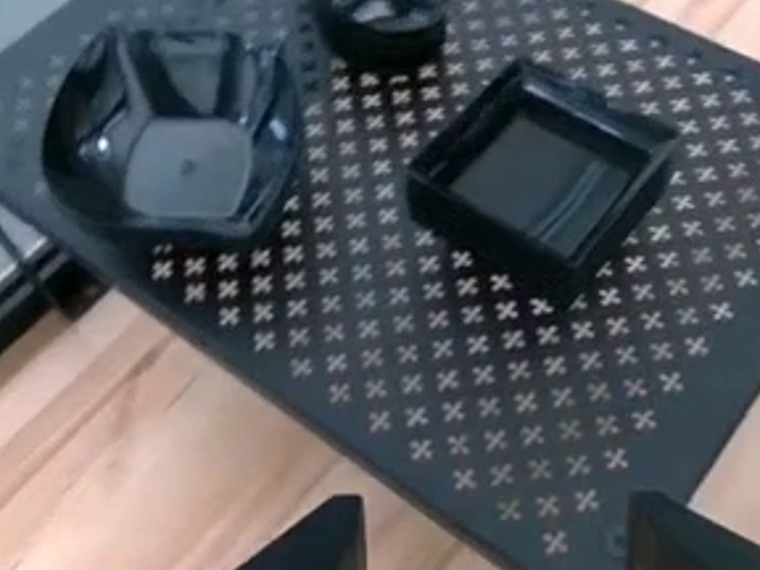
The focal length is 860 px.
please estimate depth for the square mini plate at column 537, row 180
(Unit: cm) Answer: I'd say 27.0 centimeters.
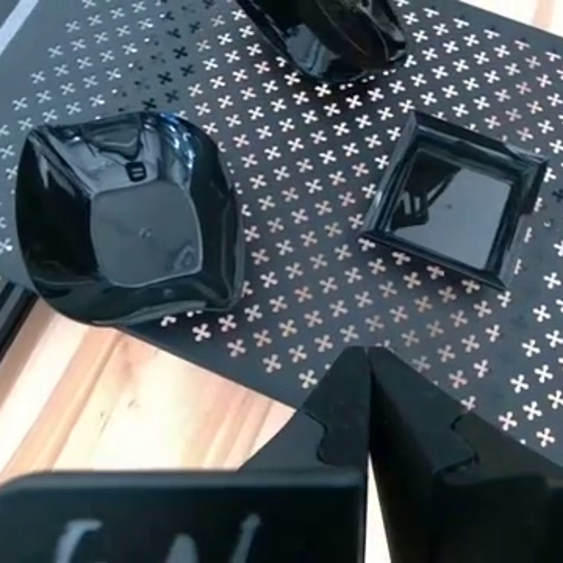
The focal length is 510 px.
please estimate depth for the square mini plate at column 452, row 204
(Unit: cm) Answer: I'd say 21.7 centimeters.
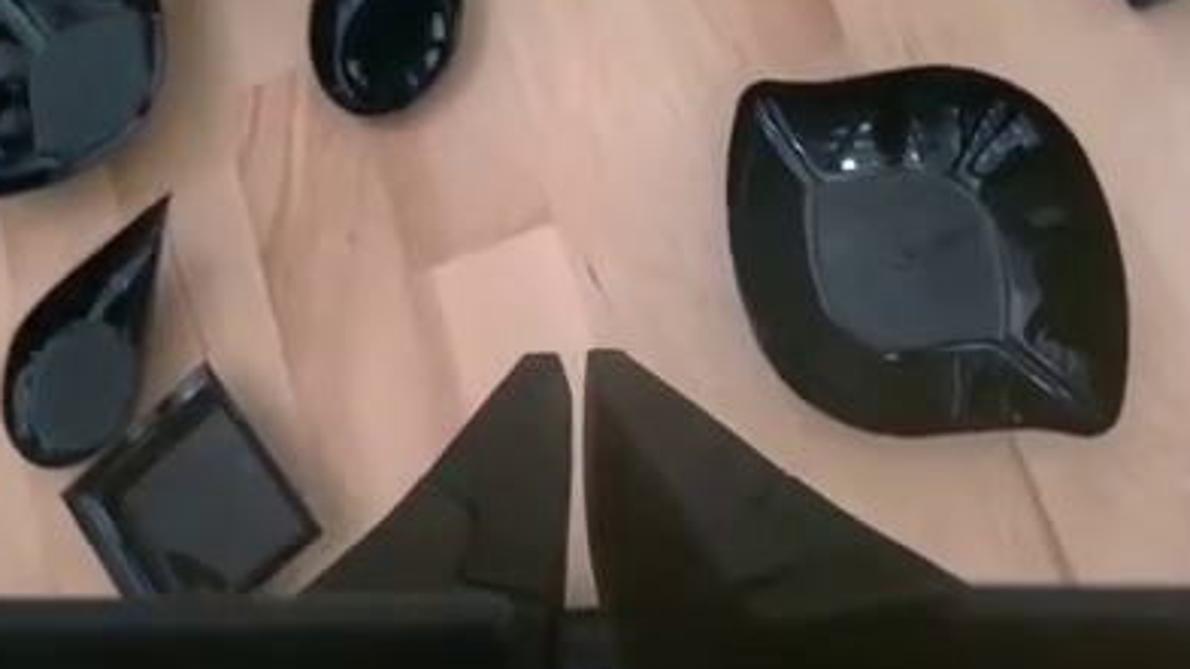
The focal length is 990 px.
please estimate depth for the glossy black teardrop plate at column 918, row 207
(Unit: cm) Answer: I'd say 23.7 centimeters.
